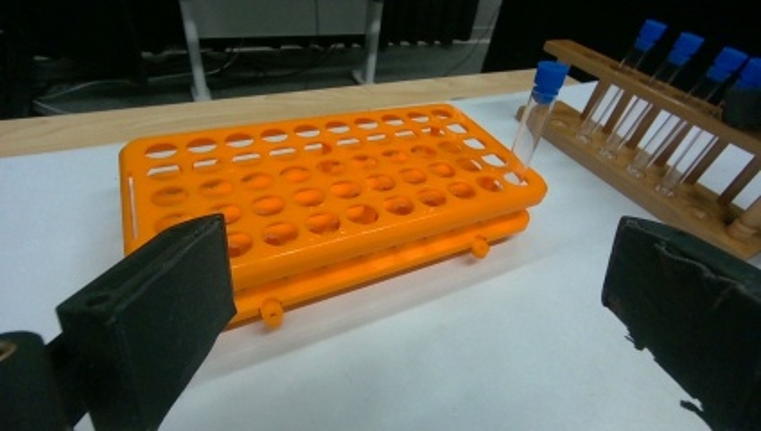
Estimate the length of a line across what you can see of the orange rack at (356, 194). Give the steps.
Real span: about 23.8 cm
Opposite edges: (124, 241), (545, 193)
Span in pixels = sqrt((545 - 124)^2 + (241 - 193)^2) = 424 px
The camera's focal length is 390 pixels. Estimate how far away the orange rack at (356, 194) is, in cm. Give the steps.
Distance = focal length * real span / span in pixels = 390 * 23.8 / 424 = 21.9 cm
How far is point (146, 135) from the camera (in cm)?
35.2
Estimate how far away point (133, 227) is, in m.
0.185
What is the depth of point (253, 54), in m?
2.001
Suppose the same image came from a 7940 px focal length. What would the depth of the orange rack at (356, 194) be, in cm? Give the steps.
Distance = focal length * real span / span in pixels = 7940 * 23.8 / 424 = 445.7 cm
